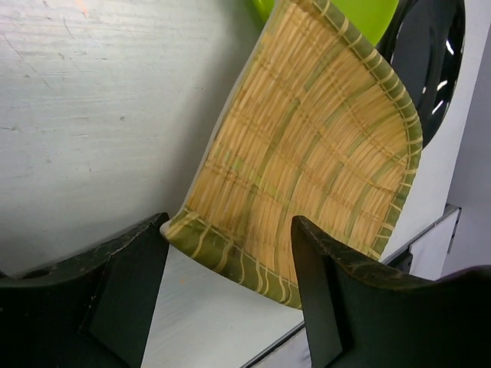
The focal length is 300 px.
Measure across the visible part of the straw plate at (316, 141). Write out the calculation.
Actual span ≈ 15.0 cm
Opposite edges: (247, 288), (371, 45)
Span in the image = √((371 − 247)² + (288 − 45)²) = 273 px
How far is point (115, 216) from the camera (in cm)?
13.6
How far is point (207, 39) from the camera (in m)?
0.141
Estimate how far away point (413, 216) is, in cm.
39.3
